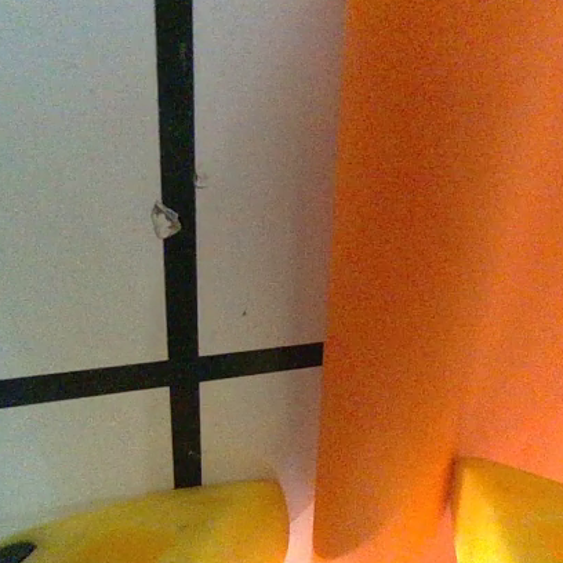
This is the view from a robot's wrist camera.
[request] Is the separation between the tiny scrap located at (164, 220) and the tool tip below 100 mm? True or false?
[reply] True
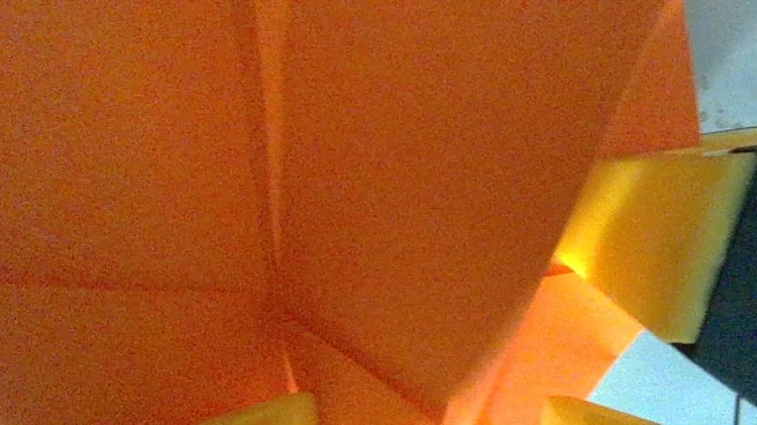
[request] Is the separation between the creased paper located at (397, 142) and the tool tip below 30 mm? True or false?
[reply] False
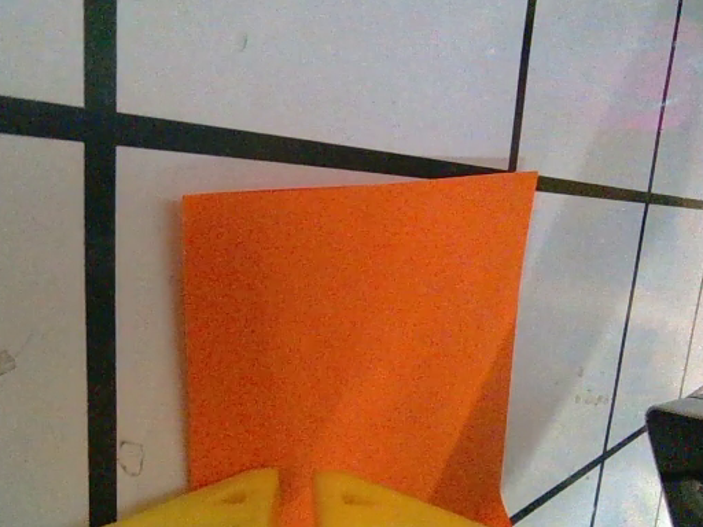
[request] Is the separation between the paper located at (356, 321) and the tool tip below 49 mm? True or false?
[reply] True
